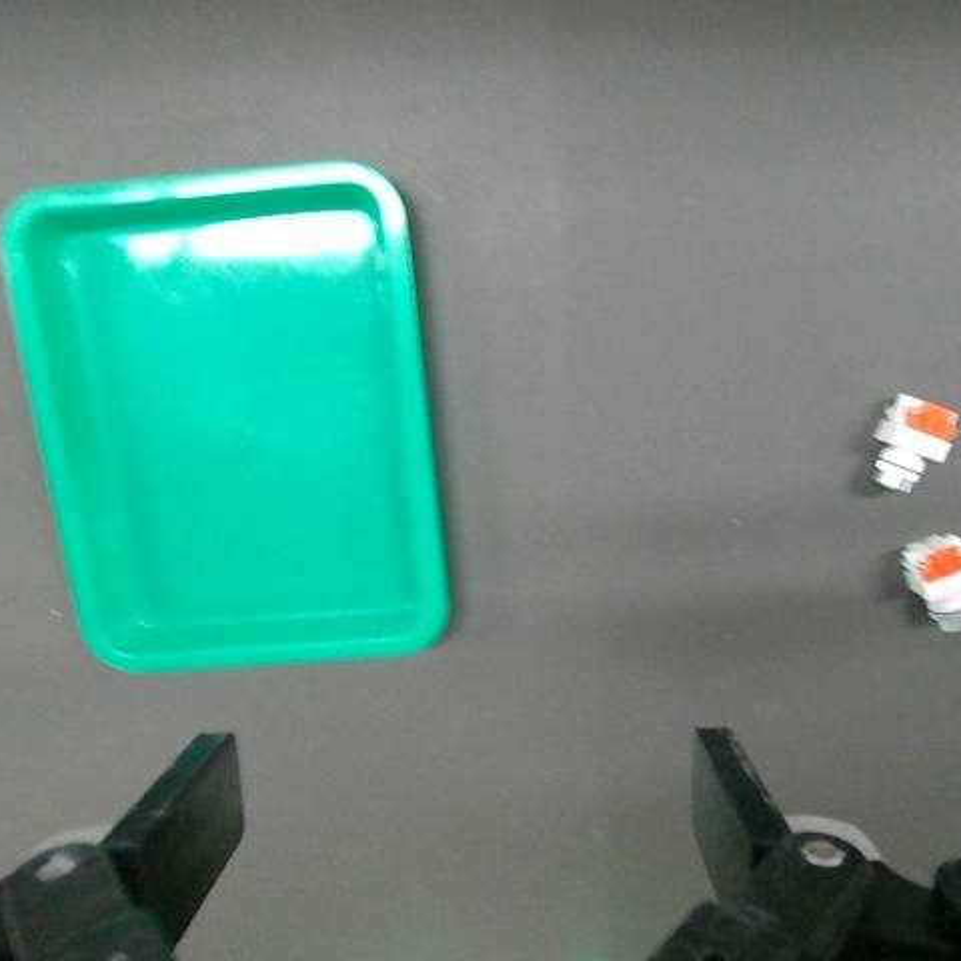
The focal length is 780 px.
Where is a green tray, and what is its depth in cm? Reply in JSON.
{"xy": [233, 421], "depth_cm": 54.8}
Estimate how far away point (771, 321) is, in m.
0.528
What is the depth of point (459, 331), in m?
0.533
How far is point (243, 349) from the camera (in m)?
0.538
